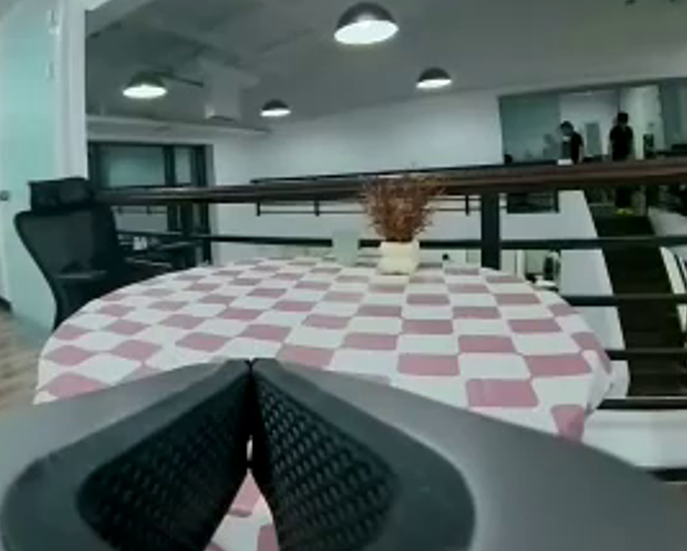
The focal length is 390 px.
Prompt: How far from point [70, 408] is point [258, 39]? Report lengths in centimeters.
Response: About 569.6 cm.

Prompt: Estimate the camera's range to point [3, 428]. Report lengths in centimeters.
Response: About 6.3 cm.

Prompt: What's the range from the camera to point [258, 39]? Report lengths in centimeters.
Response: About 461.6 cm.

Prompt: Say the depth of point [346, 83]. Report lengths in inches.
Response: About 218.0 in.

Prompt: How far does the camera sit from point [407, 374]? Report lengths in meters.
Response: About 0.549 m.

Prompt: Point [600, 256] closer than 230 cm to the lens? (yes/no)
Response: No.

